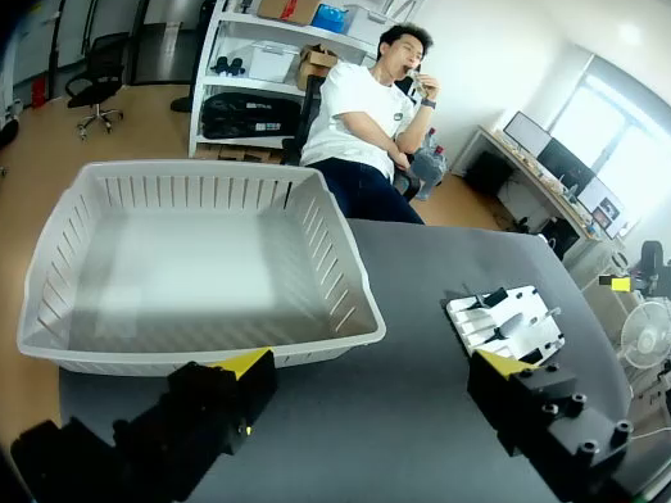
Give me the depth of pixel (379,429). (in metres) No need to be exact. The camera is 0.22 metres from pixel (379,429).
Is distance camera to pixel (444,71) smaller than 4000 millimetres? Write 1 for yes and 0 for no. 1
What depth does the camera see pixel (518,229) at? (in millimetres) Roughly 2589 millimetres.
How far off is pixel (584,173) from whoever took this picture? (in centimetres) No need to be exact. Depth: 166 centimetres.
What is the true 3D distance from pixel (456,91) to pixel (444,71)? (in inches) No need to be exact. I get 11 inches.
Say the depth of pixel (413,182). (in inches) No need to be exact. Roughly 42 inches from the viewpoint.
